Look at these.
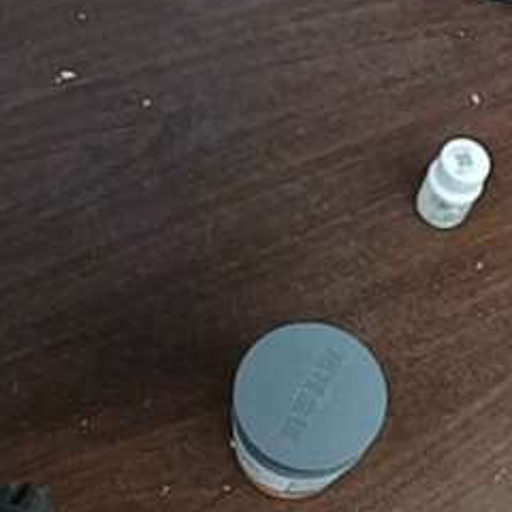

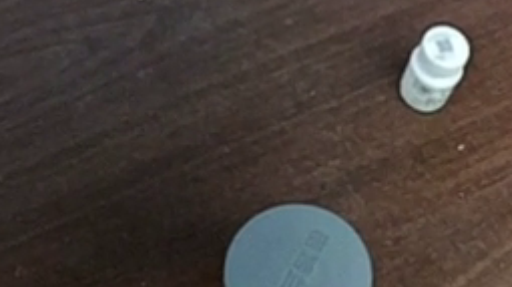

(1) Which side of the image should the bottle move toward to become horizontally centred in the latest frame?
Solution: left
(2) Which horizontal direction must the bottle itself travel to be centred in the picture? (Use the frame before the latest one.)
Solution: left
